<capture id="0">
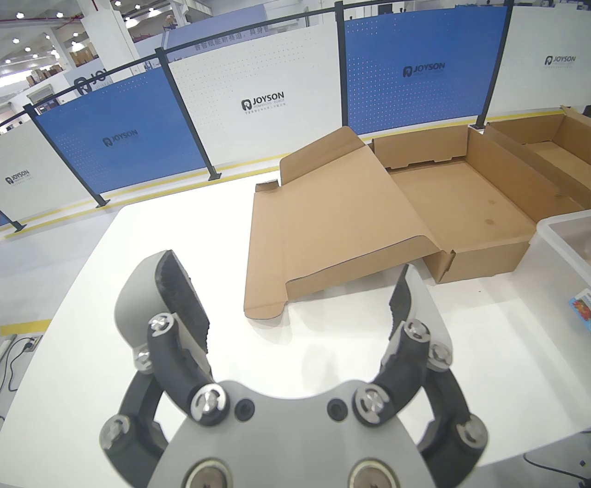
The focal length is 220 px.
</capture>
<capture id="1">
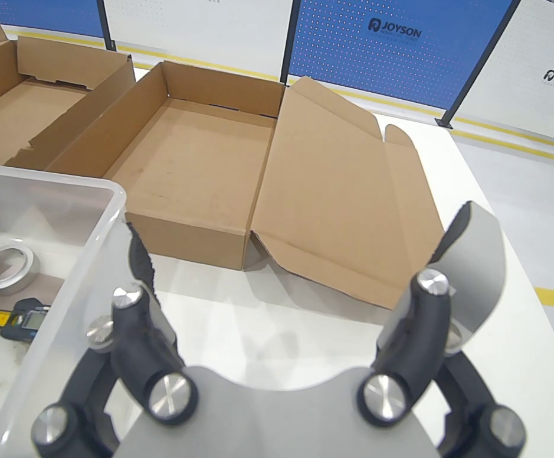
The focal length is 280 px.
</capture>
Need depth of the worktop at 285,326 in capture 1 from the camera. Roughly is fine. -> Around 284 mm.
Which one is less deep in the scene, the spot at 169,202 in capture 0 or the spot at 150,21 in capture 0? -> The nearer one is the spot at 169,202 in capture 0.
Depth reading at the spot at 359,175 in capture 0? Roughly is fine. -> I'd estimate 400 mm.
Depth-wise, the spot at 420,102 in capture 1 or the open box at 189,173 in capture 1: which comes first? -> The closer one is the open box at 189,173 in capture 1.
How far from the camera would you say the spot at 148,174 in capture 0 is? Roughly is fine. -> It's 2410 mm away.
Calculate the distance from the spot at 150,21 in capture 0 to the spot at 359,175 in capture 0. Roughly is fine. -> My estimate is 3762 mm.
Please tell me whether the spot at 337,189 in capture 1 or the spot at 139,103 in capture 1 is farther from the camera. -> The spot at 139,103 in capture 1 is deeper.
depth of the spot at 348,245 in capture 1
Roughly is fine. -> Roughly 310 mm from the viewpoint.
